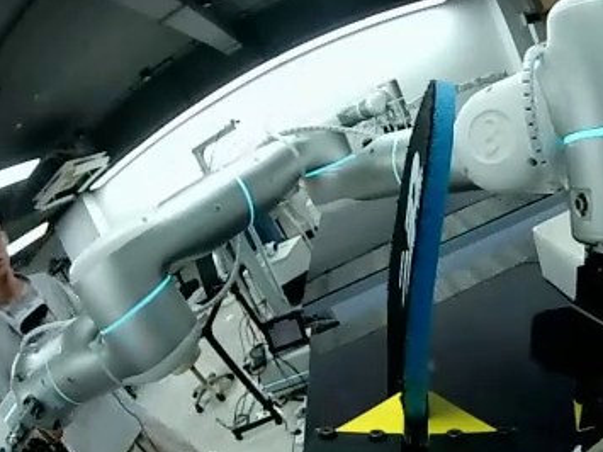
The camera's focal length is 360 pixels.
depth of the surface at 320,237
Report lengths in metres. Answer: approximately 2.10m
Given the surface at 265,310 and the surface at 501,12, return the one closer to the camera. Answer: the surface at 265,310
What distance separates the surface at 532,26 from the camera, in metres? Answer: approximately 3.58m
